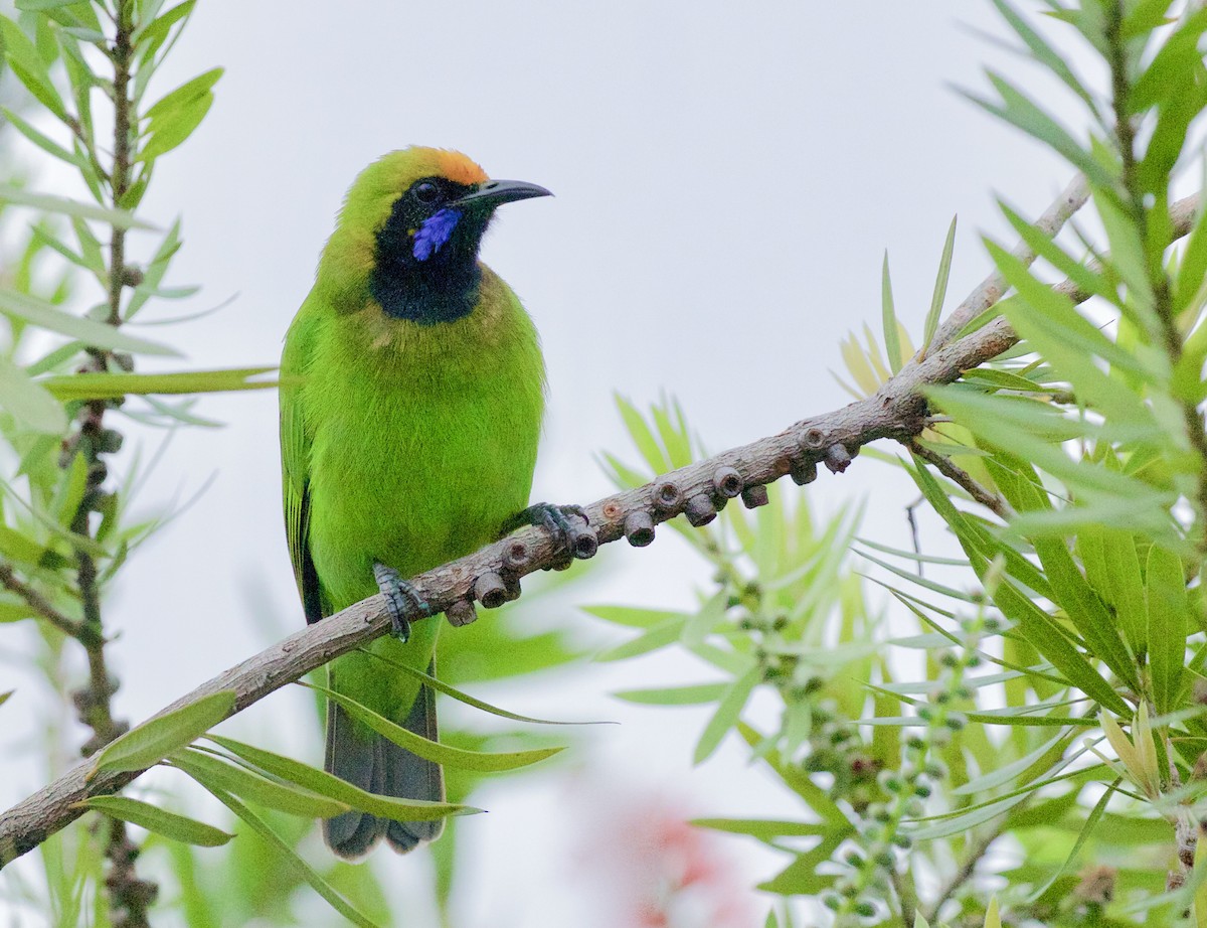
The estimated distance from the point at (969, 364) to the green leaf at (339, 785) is 7 inches.
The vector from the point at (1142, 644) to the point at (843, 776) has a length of 4 inches.
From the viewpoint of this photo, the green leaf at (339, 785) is 18 inches away.
